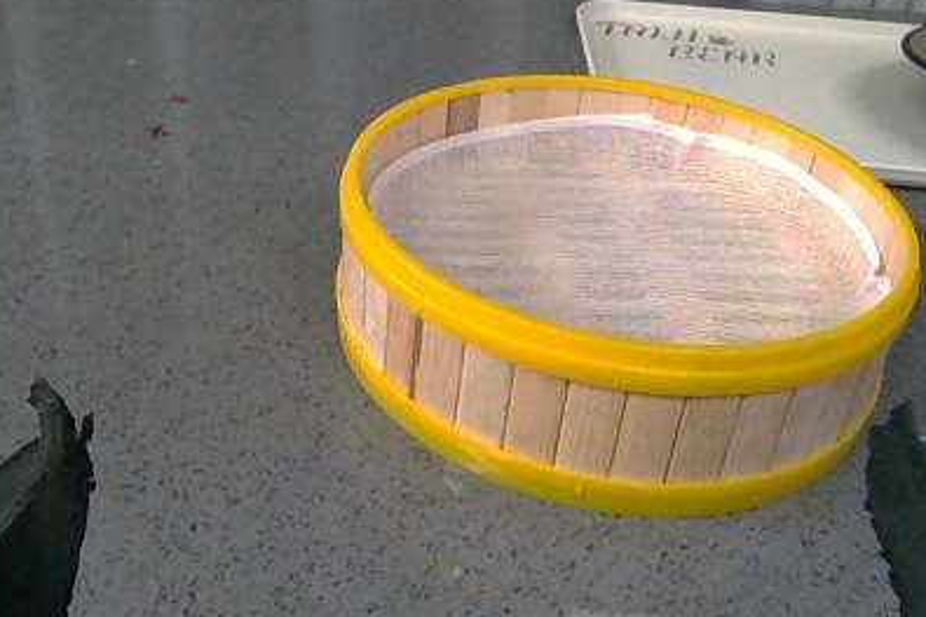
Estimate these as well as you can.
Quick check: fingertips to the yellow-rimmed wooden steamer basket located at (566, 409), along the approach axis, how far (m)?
approx. 0.15 m
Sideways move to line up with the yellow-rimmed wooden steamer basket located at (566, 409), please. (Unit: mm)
46 mm to the right
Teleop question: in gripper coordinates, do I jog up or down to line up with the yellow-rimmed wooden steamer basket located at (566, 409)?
down
